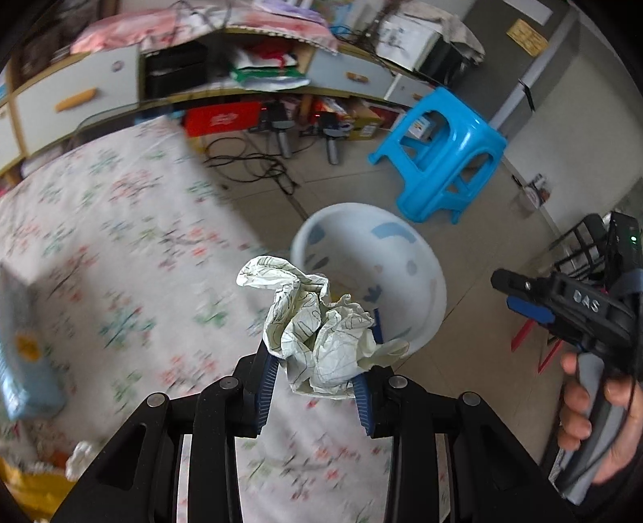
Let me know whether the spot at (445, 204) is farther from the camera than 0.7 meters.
Yes.

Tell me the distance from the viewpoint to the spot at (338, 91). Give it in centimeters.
Approximately 81.3 centimeters.

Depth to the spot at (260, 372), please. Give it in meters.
Approximately 0.080 meters.

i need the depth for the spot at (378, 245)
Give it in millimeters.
Approximately 333 millimeters.

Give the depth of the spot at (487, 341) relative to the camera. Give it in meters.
Approximately 0.710 meters.

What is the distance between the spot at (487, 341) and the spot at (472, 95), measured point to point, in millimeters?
Approximately 1306 millimeters.

